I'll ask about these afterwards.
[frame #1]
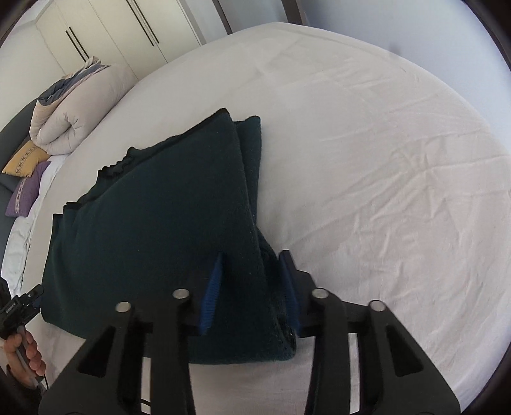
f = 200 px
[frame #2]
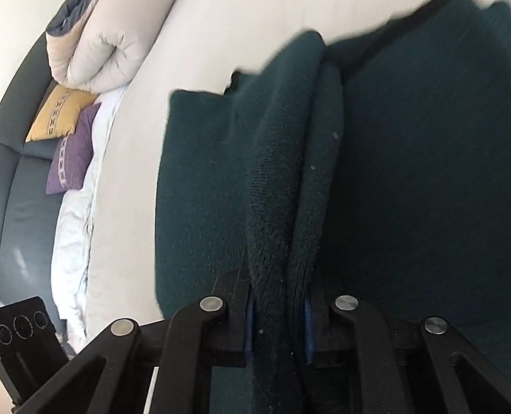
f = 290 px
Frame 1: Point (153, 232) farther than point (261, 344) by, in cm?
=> 6.7 cm
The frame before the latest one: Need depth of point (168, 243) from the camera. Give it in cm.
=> 15.0 cm
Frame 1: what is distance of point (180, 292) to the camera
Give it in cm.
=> 7.5 cm
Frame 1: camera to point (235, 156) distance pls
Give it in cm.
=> 16.5 cm
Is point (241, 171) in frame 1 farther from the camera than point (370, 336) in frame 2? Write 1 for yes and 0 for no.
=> 1
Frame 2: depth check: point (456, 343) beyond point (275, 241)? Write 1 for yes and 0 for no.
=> 0
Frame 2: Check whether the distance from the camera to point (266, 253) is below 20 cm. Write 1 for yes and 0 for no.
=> 1
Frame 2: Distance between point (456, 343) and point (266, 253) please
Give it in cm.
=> 7.5 cm
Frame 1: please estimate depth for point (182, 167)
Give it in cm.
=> 18.3 cm
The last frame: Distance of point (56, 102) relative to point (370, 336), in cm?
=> 151.2 cm
